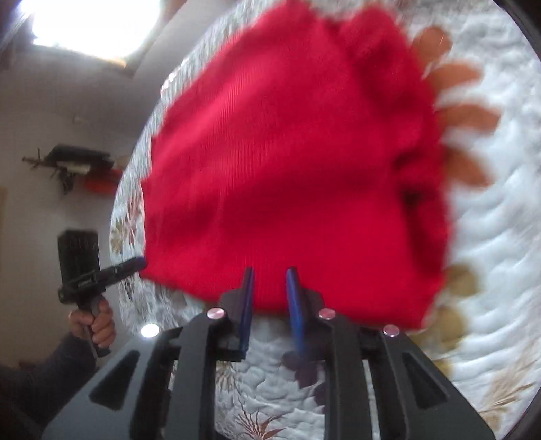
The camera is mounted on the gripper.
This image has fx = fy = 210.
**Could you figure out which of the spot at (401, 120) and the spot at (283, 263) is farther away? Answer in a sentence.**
Between the spot at (401, 120) and the spot at (283, 263), the object deeper in the scene is the spot at (283, 263).

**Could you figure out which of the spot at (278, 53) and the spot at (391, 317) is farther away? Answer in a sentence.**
Between the spot at (278, 53) and the spot at (391, 317), the object deeper in the scene is the spot at (278, 53).

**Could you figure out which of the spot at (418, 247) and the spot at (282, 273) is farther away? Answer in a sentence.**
Between the spot at (418, 247) and the spot at (282, 273), the object deeper in the scene is the spot at (282, 273).

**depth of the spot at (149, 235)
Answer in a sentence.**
From where the picture was taken, the spot at (149, 235) is about 371 millimeters away.

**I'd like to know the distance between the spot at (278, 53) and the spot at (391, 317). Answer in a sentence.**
The spot at (278, 53) and the spot at (391, 317) are 225 millimeters apart.

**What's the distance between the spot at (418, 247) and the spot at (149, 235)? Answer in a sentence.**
The direct distance between the spot at (418, 247) and the spot at (149, 235) works out to 424 millimeters.

